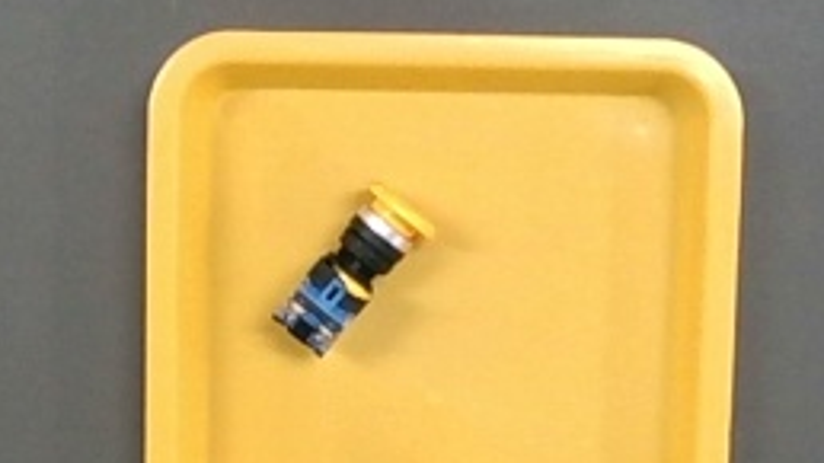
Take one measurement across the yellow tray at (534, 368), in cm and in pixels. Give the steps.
Actual size ≈ 26.8 cm
Edge pixels: (149, 392), (730, 404)
Size in the image = √((730 - 149)² + (404 - 392)²) = 581 px
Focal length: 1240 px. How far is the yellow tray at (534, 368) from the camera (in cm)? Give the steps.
Distance = focal length · actual size / size in the image = 1240 · 26.8 / 581 = 57.2 cm
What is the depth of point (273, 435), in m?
0.596
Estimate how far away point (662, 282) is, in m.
0.584
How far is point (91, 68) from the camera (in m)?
0.589
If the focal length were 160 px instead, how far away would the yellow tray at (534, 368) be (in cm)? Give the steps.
Distance = focal length · actual size / size in the image = 160 · 26.8 / 581 = 7.4 cm
